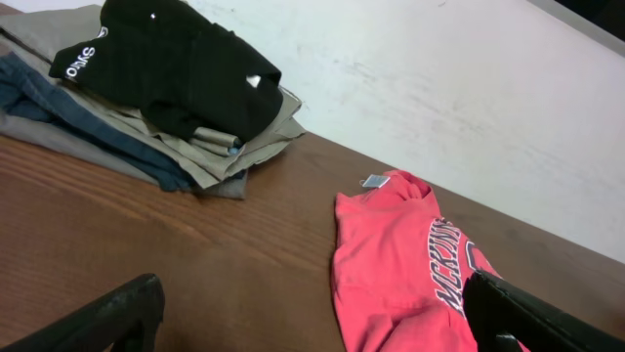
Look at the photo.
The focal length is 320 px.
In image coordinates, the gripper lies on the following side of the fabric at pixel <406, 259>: left.
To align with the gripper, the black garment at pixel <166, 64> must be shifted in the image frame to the right.
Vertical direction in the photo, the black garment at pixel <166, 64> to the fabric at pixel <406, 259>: down.
